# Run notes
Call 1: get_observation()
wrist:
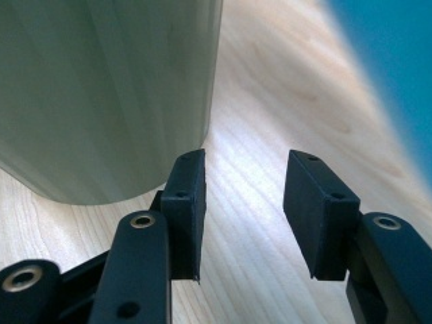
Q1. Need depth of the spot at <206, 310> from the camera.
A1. 16.2 cm.

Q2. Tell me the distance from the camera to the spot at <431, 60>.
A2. 28.3 cm.

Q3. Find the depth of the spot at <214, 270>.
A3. 17.4 cm.

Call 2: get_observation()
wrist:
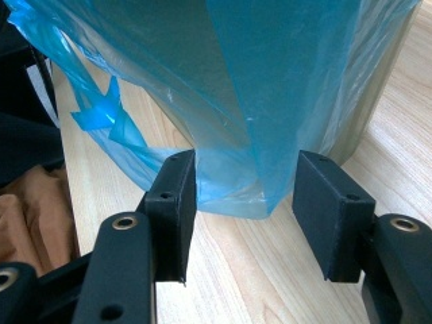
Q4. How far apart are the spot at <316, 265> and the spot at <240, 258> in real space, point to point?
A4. 5.4 cm.

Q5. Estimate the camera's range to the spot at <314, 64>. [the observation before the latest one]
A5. 28.8 cm.

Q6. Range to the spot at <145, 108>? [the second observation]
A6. 33.6 cm.

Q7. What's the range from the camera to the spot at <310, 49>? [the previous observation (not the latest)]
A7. 30.1 cm.

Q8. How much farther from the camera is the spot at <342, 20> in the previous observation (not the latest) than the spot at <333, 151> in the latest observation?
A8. 12.0 cm.

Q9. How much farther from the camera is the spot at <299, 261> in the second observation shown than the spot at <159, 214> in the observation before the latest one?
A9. 14.1 cm.

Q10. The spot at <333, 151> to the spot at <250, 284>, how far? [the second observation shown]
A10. 11.4 cm.

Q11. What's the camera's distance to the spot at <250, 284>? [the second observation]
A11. 21.1 cm.

